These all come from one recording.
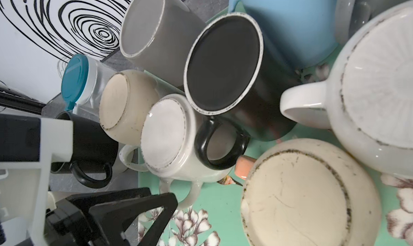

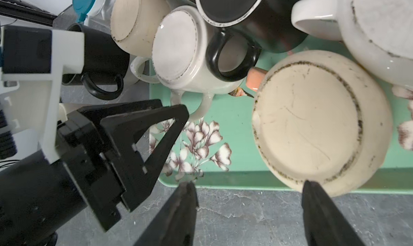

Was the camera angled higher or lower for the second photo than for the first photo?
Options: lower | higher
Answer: lower
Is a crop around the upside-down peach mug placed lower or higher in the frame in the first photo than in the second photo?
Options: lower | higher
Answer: lower
